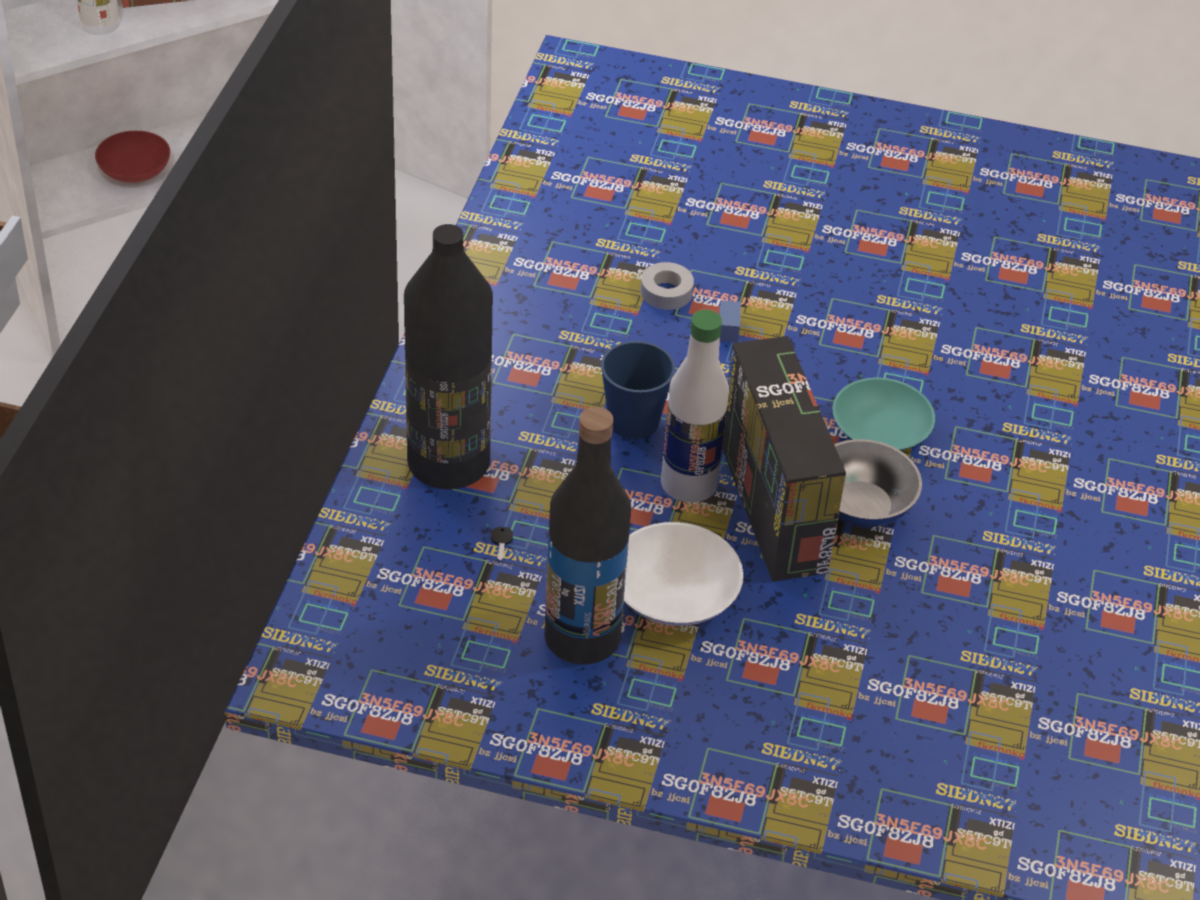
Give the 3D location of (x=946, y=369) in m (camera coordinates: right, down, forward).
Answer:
(0.388, -0.090, 2.507)

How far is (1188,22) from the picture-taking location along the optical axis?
4.131 metres

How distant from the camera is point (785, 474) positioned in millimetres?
2172

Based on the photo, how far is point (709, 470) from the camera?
231.9 centimetres

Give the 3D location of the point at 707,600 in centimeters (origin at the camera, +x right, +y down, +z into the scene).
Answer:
(10.8, 15.1, 224.7)

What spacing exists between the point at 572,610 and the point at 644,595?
136 mm

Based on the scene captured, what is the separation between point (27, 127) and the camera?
3614 millimetres

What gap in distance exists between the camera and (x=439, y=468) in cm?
232.1

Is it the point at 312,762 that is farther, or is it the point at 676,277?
the point at 312,762

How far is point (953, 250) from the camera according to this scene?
2.652m

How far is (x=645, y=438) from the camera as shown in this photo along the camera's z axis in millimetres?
2409

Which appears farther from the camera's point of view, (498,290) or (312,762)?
(312,762)

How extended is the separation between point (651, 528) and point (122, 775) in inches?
28.28

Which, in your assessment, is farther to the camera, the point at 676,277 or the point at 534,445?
the point at 676,277

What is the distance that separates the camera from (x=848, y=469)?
2371 mm

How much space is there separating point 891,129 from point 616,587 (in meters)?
0.937

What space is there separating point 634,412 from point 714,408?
140mm
